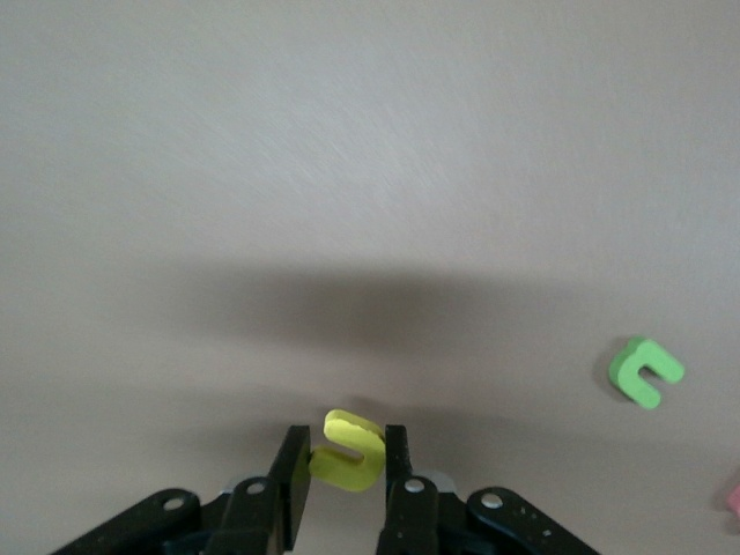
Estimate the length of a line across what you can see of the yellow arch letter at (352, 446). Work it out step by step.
Physical span ≈ 2.5 cm
Edge pixels: (336, 486), (364, 419)
Apparent span = √((364 - 336)² + (486 - 419)²) = 73 px
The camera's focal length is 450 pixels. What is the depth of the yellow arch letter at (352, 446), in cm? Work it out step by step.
Distance = focal length · physical span / apparent span = 450 · 2.5 / 73 = 15.4 cm
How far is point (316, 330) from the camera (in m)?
0.185
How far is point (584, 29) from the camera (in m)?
0.170
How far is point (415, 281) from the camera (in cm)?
18.3
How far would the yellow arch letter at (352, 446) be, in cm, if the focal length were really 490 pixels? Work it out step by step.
Distance = focal length · physical span / apparent span = 490 · 2.5 / 73 = 16.8 cm
